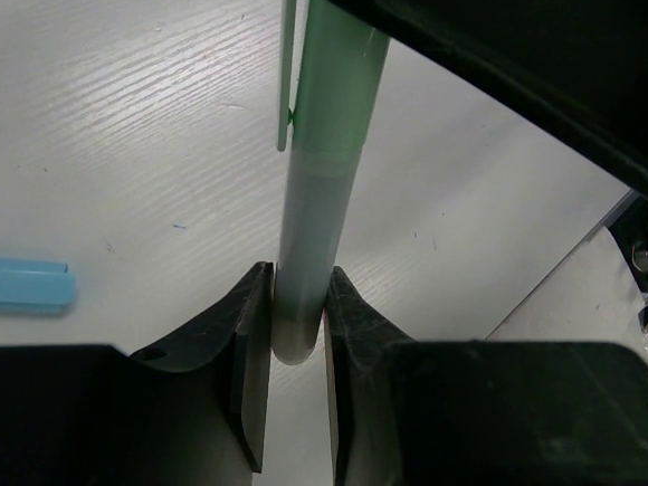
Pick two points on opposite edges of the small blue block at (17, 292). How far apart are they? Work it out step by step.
True span ~ 2.6 cm
Endpoints: (16, 312), (20, 259)
Apparent span = sqrt((20 - 16)**2 + (312 - 259)**2) = 53 px
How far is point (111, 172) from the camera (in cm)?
22.9
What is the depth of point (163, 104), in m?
0.242
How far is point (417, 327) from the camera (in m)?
0.294
